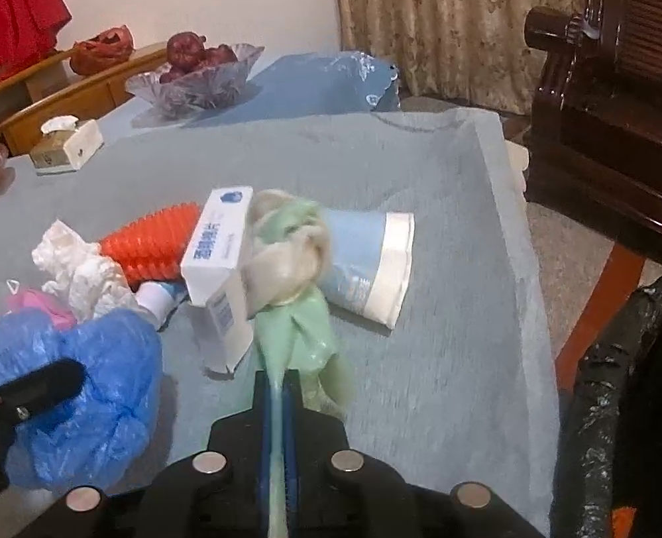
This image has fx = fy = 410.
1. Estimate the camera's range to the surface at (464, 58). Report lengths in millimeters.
1913 mm
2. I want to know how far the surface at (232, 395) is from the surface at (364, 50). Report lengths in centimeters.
254.6 cm
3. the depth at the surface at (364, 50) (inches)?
90.4 in
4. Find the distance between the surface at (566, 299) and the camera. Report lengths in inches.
35.6 in
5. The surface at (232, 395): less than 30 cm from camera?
yes
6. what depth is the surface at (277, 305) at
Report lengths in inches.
5.1 in
